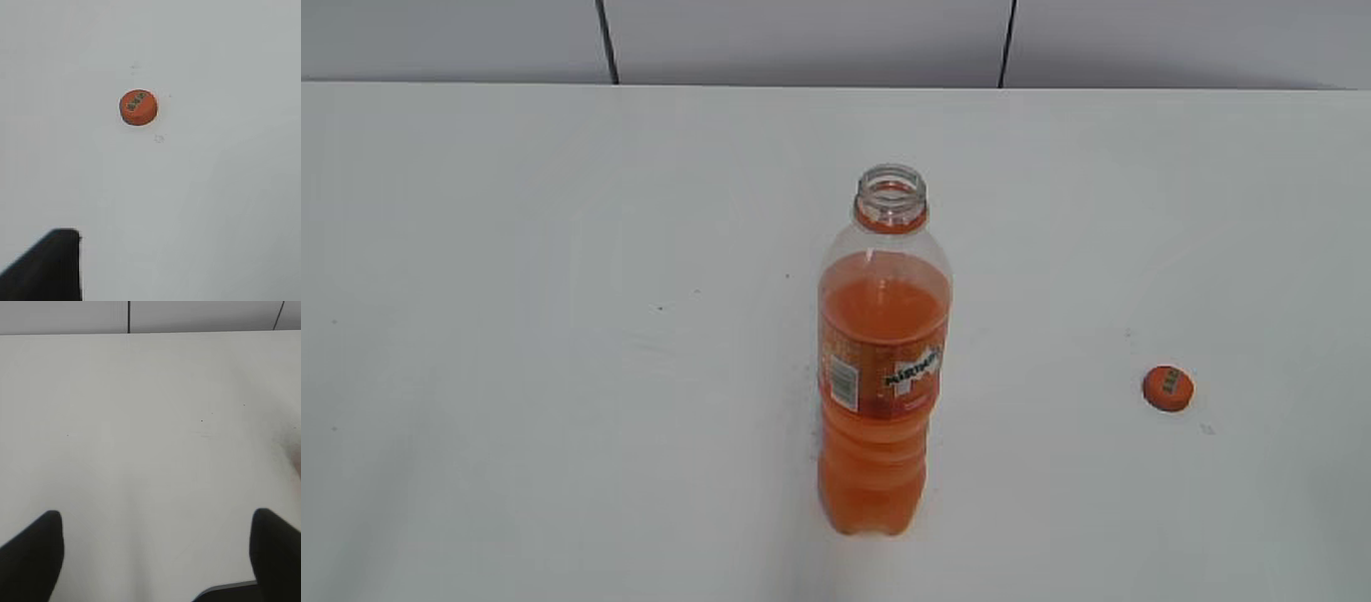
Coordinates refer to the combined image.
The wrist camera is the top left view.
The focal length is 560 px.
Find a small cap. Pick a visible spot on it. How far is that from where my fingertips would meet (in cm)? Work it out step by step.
Where the fingertips would meet: at (222, 267), depth ≈ 12.1 cm
Small cap: at (137, 106), depth ≈ 42.9 cm
Ahead = object depth − fingertip depth = 42.9 − 12.1 = 30.8 cm
Right of the fingertips ≈ -6.8 cm
Down from the fingertips ≈ -5.8 cm
Straight-line distance = √(ahead² + right² + down²) = √(30.8² + (-6.8)² + (-5.8)²) = 32.1 cm
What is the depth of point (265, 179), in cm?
40.1
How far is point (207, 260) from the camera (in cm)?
36.5
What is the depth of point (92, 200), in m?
0.393
